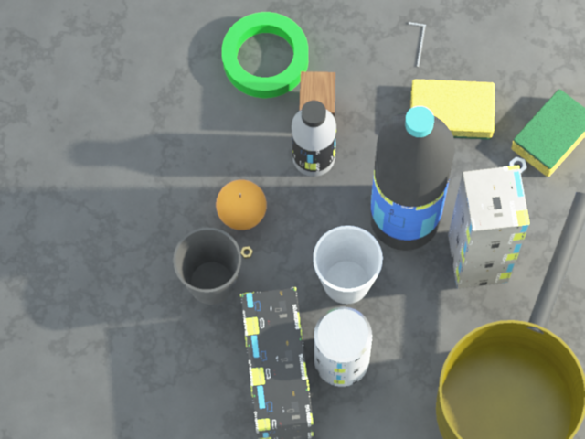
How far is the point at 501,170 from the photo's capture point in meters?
1.836

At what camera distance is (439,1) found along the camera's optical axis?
7.050 feet

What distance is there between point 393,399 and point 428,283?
15.4 centimetres

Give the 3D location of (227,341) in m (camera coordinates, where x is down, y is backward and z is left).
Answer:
(0.149, -1.995, 0.080)

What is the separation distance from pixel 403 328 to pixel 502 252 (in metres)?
0.174

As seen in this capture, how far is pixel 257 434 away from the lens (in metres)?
1.902

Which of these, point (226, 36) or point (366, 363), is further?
point (226, 36)

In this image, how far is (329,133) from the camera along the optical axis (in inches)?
77.59

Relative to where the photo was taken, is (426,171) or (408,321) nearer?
(426,171)

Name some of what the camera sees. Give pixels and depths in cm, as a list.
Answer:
- cup (347, 262): 202.3 cm

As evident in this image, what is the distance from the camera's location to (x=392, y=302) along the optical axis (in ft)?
6.592

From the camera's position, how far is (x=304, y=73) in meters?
2.041

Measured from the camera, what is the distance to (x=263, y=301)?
6.314 ft

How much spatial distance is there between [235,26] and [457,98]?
0.992 feet

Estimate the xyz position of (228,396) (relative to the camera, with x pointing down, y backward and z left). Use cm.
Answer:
(21.4, -197.1, 7.7)

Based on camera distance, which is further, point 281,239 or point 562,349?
point 281,239

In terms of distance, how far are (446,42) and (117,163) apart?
45.6cm

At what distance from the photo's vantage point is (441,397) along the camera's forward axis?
1870 mm
